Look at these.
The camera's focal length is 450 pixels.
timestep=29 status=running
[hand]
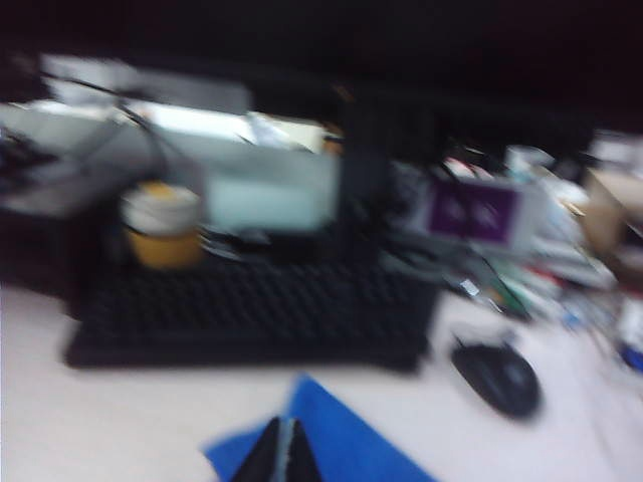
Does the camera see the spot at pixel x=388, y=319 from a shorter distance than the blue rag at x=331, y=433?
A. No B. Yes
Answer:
A
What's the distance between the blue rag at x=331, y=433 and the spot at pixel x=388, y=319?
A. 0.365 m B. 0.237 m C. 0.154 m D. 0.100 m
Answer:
C
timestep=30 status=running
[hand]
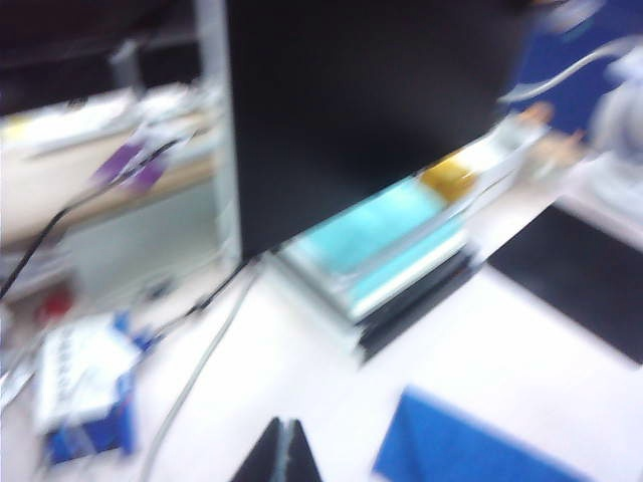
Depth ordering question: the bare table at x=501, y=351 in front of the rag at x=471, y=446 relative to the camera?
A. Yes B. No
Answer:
B
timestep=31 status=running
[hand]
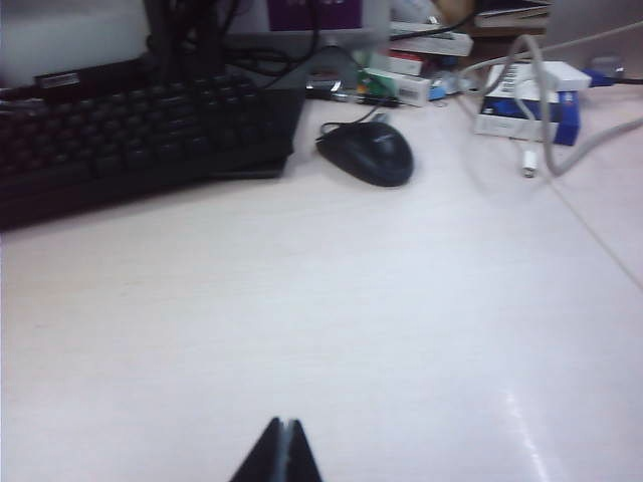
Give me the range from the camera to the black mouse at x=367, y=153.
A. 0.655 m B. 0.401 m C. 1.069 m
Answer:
B
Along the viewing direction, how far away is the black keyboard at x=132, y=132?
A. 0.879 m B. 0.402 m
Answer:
B
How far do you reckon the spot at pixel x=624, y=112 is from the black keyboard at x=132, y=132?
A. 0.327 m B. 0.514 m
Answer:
B
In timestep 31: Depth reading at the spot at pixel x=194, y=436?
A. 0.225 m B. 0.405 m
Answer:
A
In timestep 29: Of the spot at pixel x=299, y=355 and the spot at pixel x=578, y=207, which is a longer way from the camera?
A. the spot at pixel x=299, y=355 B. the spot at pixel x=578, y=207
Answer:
B
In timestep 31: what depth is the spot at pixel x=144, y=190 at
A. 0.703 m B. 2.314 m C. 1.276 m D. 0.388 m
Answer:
D
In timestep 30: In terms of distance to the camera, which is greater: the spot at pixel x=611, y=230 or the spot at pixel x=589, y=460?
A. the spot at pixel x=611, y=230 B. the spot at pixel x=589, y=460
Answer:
A
